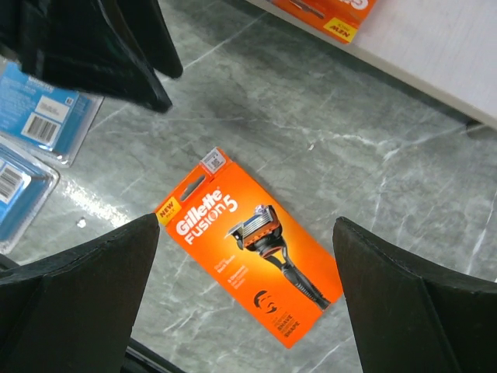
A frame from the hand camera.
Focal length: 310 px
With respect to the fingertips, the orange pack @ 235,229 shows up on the left side of the frame.
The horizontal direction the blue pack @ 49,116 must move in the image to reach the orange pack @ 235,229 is right.
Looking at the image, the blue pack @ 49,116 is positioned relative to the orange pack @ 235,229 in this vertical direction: up.
